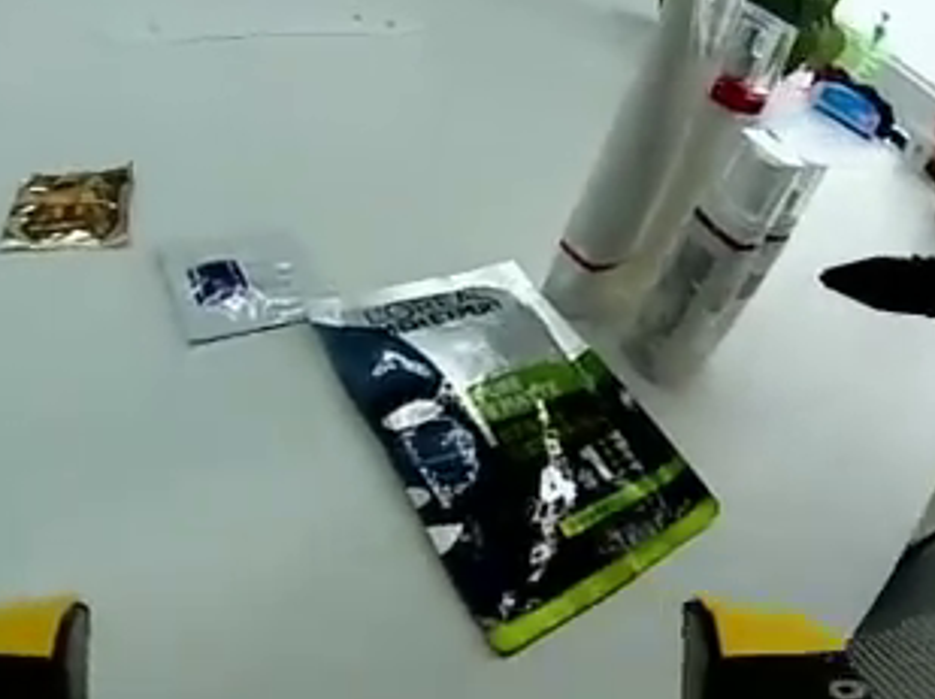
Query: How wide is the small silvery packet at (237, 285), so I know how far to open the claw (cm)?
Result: about 6.1 cm
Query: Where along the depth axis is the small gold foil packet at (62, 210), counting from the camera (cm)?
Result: about 28.7 cm
